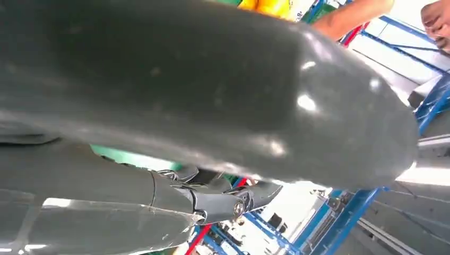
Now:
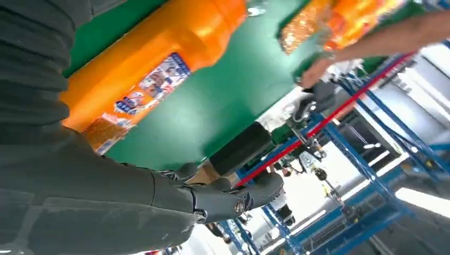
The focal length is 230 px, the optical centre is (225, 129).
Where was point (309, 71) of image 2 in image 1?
hidden
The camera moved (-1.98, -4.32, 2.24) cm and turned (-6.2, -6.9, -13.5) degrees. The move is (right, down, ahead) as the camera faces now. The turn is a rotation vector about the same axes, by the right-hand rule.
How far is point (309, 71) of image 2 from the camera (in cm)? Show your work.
In image 1: hidden, so can't triangulate
Estimated depth ≈ 70.5 cm
